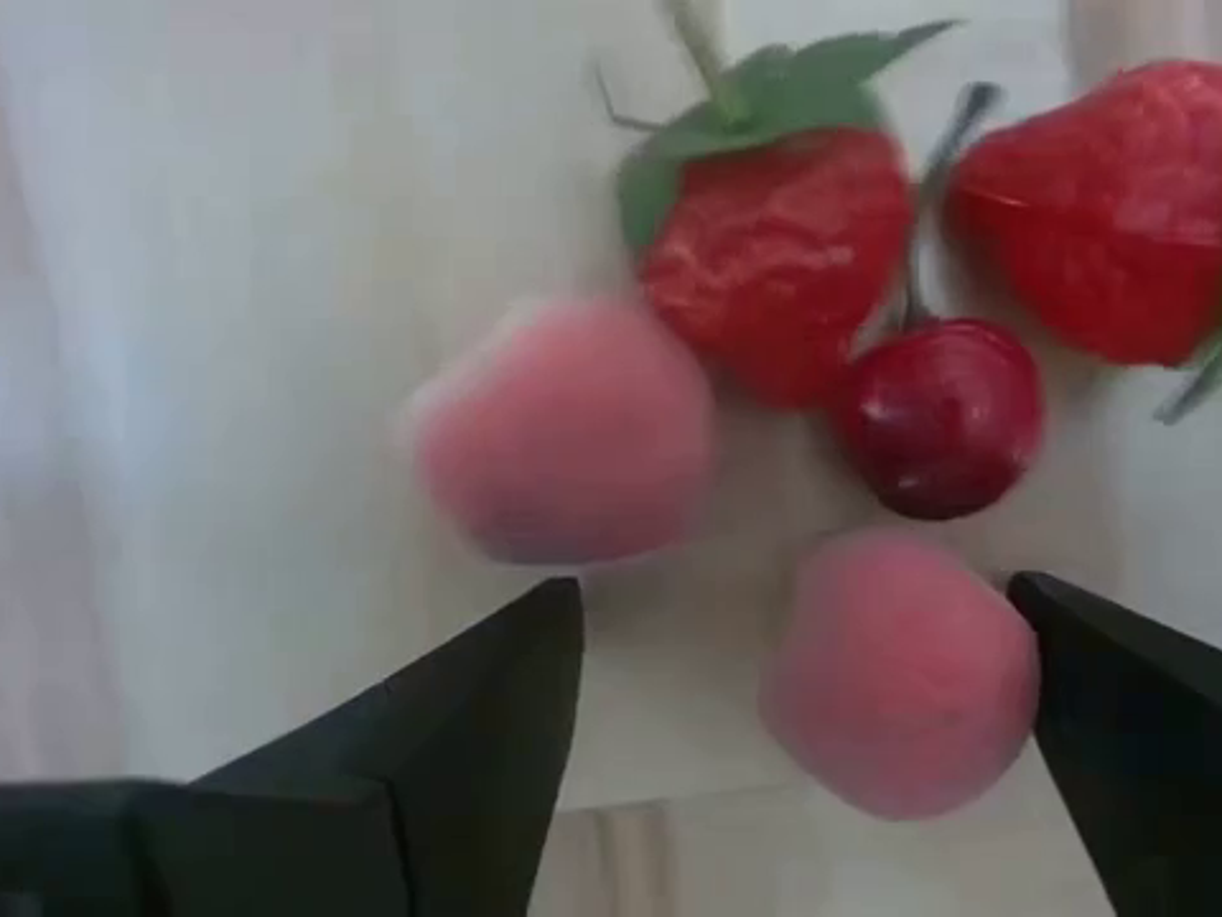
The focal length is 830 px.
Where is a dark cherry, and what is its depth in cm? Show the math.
Pixel: (945, 416)
Endpoints: (853, 473), (1034, 364)
Size in the image = sqrt((1034 - 853)^2 + (473 - 364)^2) = 211 px
Physical size ≈ 2.4 cm
Depth = focal length * physical size / size in the image = 830 * 2.4 / 211 = 9.4 cm
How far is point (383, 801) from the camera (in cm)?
5.6
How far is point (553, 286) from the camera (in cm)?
10.8
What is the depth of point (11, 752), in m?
0.115
